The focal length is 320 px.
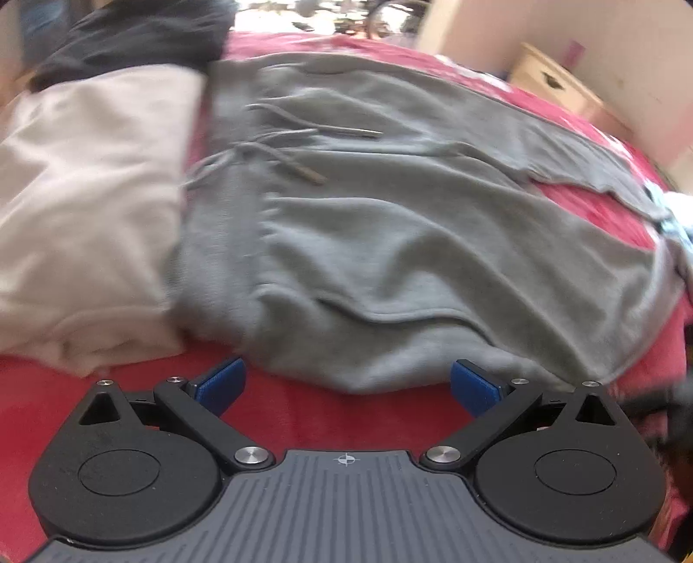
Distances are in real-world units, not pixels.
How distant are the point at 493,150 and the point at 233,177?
308 mm

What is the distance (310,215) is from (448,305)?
0.11 m

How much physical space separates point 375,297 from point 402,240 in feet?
0.18

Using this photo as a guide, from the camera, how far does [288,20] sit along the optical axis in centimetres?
157.7

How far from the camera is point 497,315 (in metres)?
0.21

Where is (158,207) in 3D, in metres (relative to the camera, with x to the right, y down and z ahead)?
(-0.109, -0.045, 0.160)

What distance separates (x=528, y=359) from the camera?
197 mm

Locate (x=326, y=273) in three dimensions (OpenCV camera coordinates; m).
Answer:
(-0.013, -0.008, 0.191)

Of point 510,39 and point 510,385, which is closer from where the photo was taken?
point 510,385

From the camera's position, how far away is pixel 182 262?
0.15m

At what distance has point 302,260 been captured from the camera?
189 millimetres

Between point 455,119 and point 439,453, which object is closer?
point 439,453

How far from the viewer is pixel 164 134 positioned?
7.28 inches

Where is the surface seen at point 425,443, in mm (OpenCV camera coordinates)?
(43, 89, 167)

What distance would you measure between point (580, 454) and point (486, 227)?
8.93 inches

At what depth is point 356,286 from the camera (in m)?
0.20

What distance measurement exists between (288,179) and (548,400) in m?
0.22

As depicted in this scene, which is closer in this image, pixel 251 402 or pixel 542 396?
pixel 542 396

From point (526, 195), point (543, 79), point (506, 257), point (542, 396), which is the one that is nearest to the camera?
point (542, 396)

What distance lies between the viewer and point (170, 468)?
0.05 meters

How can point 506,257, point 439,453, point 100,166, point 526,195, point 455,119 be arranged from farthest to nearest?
point 455,119
point 526,195
point 506,257
point 100,166
point 439,453

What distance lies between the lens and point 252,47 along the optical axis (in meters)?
0.38

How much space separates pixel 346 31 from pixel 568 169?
185.7 centimetres
